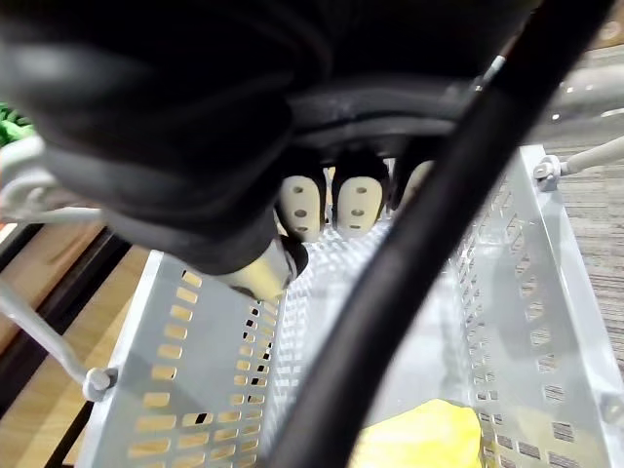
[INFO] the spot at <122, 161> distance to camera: 4.9 cm
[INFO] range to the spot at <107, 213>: 6.0 cm
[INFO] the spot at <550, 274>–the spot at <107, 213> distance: 18.1 cm
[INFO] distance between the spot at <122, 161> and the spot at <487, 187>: 6.8 cm
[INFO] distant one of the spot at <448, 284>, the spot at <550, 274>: the spot at <448, 284>
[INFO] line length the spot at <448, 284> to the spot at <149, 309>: 28.4 cm
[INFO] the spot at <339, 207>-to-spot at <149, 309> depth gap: 9.5 cm
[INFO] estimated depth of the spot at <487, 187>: 5.9 cm
